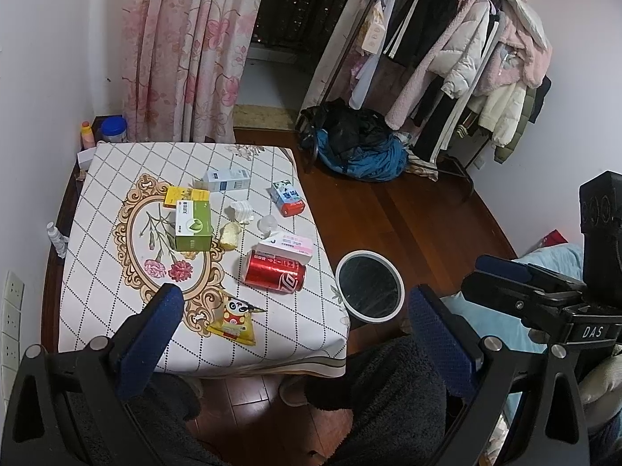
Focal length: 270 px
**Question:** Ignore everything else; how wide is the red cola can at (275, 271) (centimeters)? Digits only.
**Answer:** 6.4

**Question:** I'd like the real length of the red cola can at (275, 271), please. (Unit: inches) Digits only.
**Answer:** 4.2

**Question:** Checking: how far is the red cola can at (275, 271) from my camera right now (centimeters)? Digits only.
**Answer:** 47.1

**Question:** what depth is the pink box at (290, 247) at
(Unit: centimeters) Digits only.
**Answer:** 54.9

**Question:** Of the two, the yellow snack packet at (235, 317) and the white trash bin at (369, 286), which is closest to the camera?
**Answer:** yellow snack packet

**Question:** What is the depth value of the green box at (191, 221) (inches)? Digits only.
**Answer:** 19.1

